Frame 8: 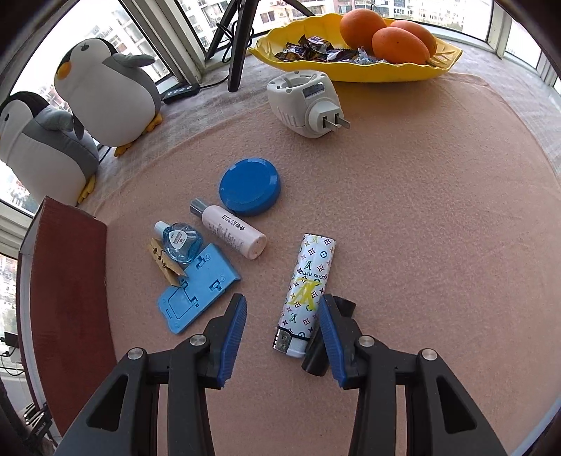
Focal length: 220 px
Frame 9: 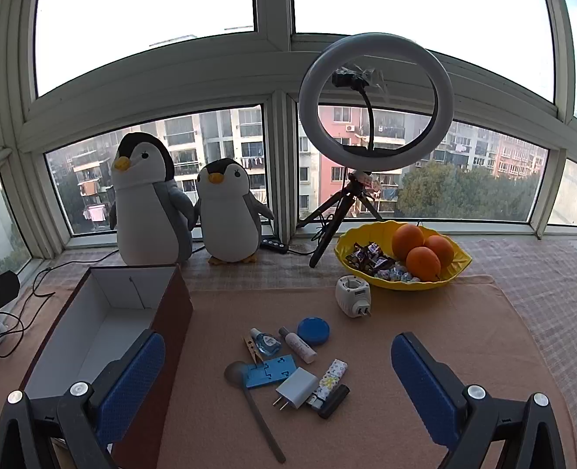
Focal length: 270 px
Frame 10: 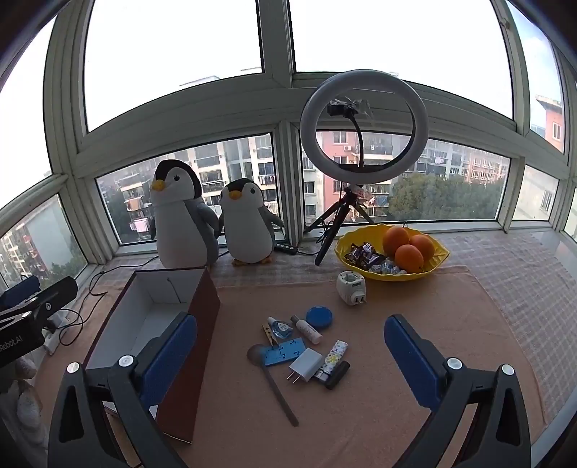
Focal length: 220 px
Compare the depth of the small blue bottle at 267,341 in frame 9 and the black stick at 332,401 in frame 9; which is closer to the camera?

The black stick is nearer the lens.

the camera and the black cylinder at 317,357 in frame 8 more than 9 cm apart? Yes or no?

yes

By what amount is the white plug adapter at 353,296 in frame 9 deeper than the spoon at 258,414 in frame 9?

12.8 cm farther.

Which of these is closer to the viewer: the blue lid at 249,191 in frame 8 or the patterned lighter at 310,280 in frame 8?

the patterned lighter

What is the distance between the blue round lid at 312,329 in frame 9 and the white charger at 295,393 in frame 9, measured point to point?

11.8 cm or so.

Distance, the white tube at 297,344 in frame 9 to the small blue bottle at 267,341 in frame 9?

approx 4.7 cm

